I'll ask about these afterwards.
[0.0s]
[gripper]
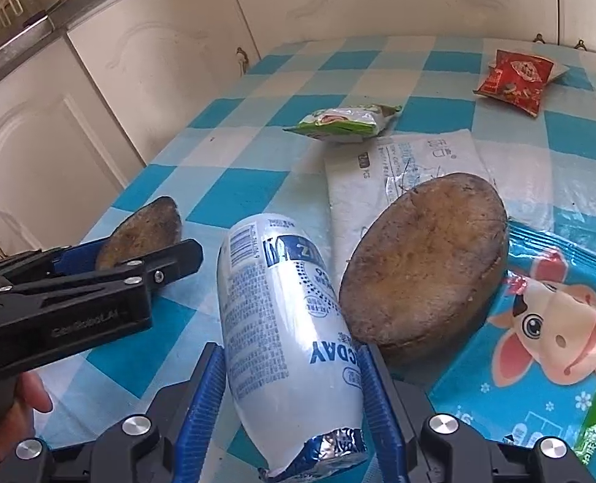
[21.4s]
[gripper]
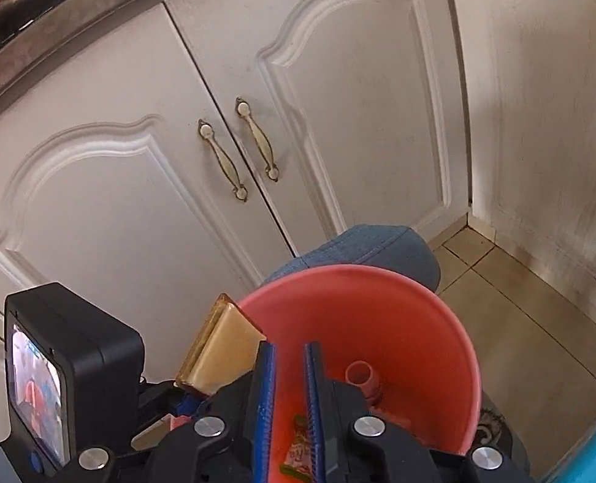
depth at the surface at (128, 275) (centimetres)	48.5
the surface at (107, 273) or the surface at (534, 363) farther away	surface at (534, 363)
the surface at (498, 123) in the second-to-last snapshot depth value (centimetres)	23.3
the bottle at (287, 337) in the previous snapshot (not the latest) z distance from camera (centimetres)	10.3
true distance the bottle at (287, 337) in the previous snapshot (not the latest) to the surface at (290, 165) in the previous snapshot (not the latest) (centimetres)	17.4
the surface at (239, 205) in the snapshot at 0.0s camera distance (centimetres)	24.3
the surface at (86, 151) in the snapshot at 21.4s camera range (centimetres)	37.1
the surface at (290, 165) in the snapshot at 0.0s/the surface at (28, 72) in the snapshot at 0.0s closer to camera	surface at (290, 165) in the snapshot at 0.0s
